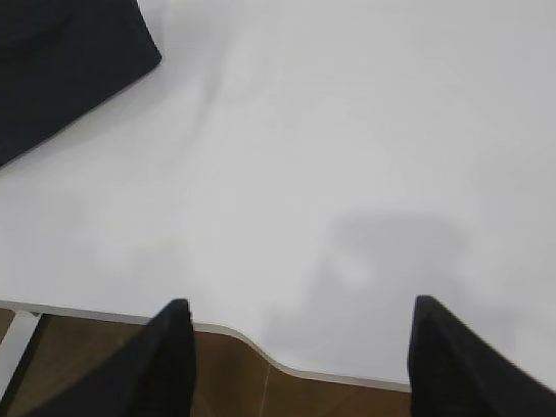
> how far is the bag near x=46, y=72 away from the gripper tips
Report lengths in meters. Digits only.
0.423
